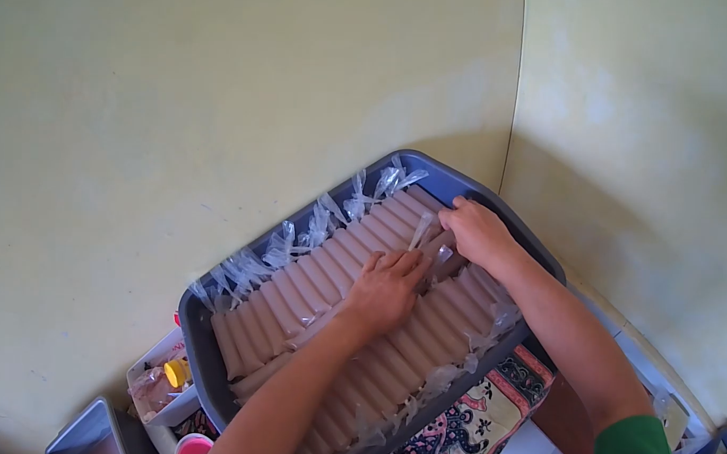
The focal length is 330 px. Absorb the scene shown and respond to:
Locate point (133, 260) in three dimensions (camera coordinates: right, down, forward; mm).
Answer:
(-318, 36, 367)

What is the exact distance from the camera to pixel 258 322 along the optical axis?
0.456 meters

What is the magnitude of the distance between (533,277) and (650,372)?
0.802 meters

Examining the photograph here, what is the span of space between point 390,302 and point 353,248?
146 mm

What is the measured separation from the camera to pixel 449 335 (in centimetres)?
41.3

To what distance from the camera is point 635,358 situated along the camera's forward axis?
658mm

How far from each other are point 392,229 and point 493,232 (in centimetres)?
17.8

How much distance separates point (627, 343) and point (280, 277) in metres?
0.973

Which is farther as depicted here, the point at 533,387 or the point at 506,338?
the point at 533,387

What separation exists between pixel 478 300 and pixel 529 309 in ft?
0.344

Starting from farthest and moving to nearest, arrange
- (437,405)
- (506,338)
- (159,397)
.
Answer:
1. (159,397)
2. (506,338)
3. (437,405)

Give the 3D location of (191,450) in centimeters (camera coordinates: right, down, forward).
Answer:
(-25.8, 31.8, 34.4)

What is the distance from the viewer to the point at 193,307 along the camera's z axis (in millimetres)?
442

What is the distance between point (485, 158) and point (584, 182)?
27.8 centimetres

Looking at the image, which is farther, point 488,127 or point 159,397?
point 488,127

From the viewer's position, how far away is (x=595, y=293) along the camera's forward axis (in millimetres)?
785

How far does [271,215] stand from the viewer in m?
0.485

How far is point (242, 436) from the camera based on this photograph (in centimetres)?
25.0

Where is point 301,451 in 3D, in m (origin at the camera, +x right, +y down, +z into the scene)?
(-0.078, 0.273, 0.325)

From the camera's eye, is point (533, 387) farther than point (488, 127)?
No

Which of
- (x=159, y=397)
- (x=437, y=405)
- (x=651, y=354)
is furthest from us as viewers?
(x=651, y=354)

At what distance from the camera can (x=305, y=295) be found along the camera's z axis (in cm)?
48.1

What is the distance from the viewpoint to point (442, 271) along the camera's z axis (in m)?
0.478
